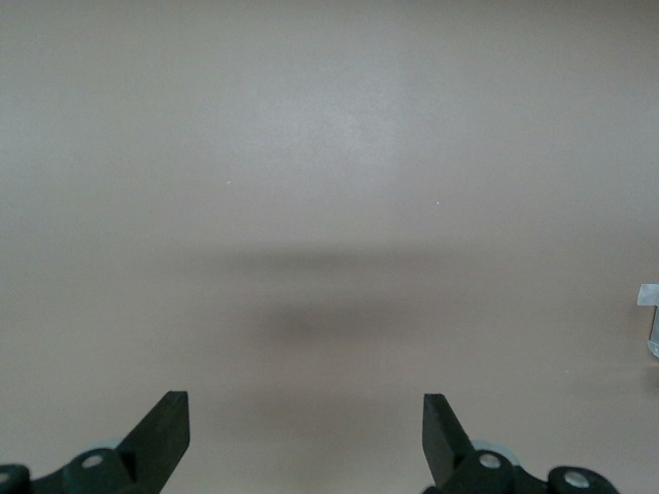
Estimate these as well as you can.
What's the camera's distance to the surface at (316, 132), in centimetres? 51.1
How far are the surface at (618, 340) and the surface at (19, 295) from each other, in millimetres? 845
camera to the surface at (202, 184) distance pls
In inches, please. 20.6
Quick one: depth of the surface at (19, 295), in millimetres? 552
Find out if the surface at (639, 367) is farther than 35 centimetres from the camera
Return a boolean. True
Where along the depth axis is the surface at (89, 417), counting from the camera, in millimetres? 585
